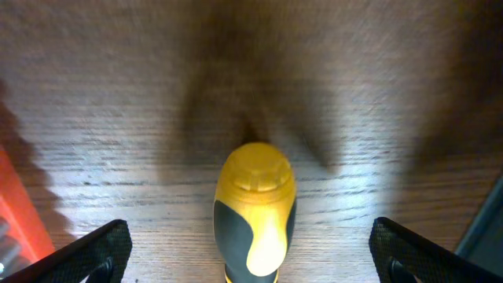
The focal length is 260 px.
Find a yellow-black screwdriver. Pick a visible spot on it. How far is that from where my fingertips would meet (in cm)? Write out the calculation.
Where the fingertips would meet: pixel (249, 232), depth ≈ 9.5 cm
Yellow-black screwdriver: pixel (254, 207), depth ≈ 7.6 cm
Ahead = object depth - fingertip depth = 7.6 - 9.5 = -1.9 cm
Right of the fingertips ≈ 0.2 cm
Down from the fingertips ≈ -1.4 cm
Distance = √(ahead² + right² + down²) = √((-1.9)² + 0.2² + (-1.4)²) = 2.4 cm
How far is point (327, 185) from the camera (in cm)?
11.0
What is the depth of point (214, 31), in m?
0.08
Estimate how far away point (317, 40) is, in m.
0.08
